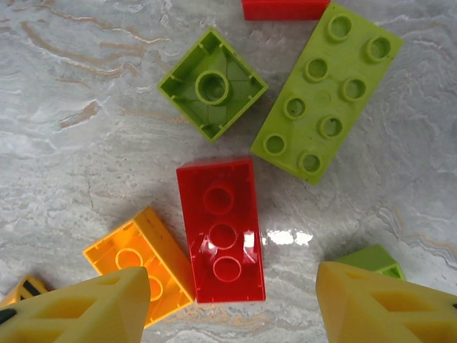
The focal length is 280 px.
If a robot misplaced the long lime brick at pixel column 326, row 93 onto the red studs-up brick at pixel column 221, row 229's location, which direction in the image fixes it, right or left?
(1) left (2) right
2
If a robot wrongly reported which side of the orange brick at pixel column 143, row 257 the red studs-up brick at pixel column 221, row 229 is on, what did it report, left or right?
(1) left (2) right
1
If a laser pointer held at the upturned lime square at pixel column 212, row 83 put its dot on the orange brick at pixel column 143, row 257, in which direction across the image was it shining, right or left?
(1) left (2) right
1
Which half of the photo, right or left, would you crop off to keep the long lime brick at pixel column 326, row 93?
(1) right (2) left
2
